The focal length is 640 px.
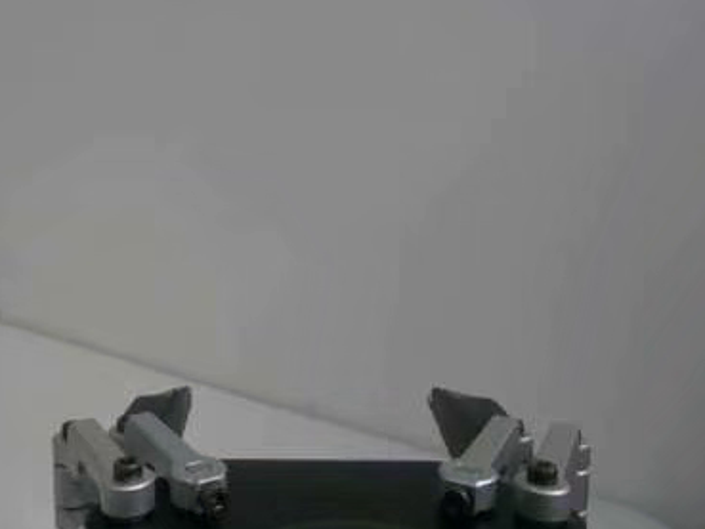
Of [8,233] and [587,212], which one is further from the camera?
[8,233]

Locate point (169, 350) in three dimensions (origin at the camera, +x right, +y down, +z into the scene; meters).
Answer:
(-0.166, 0.077, 0.557)

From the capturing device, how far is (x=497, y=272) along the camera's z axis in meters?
0.498

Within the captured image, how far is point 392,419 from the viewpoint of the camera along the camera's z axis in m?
0.535

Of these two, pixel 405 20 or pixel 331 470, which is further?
pixel 405 20

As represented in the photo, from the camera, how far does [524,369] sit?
508 millimetres

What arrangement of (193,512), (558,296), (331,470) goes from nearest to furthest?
(193,512), (331,470), (558,296)

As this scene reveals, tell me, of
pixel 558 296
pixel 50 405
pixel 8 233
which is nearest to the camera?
pixel 50 405

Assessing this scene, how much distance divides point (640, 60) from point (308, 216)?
262 mm

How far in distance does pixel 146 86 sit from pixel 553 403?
417 mm

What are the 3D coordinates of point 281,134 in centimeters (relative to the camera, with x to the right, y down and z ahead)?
(-5.8, -10.4, 50.6)

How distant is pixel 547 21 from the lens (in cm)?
46.1

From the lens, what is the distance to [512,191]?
48.5 cm

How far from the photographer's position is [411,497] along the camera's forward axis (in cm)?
15.8

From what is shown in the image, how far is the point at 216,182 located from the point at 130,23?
15.2cm

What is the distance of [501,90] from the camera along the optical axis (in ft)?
1.554

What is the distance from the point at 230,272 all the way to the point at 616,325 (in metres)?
0.304

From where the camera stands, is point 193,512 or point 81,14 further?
point 81,14

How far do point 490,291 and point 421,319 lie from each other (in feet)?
0.189

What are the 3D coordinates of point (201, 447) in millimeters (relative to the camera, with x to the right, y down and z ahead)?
(-107, 130, 440)

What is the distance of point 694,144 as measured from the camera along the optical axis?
0.461 m

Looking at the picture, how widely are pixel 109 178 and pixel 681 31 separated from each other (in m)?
0.450

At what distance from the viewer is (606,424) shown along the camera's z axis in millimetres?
506
